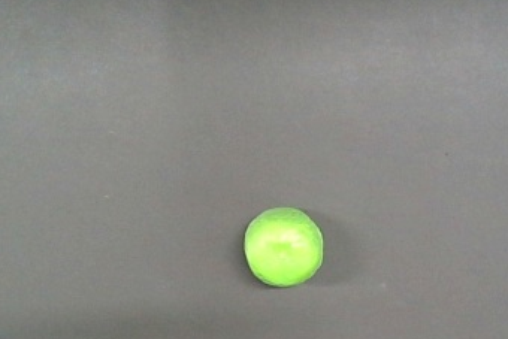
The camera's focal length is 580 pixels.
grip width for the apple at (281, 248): 7.3 cm.
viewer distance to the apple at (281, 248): 52.4 cm.
